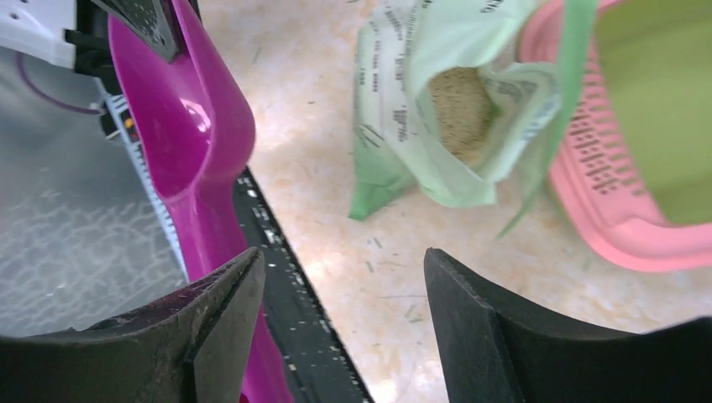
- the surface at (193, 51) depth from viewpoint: 0.15 meters
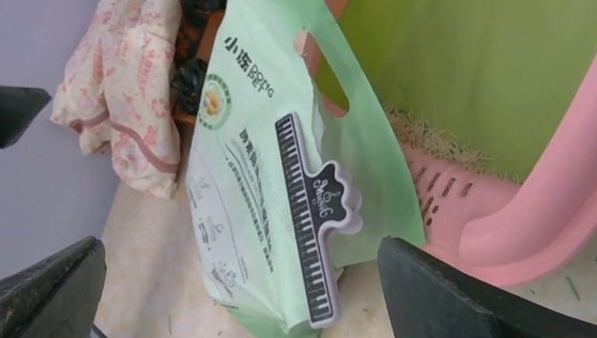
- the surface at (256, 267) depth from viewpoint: 0.35 meters
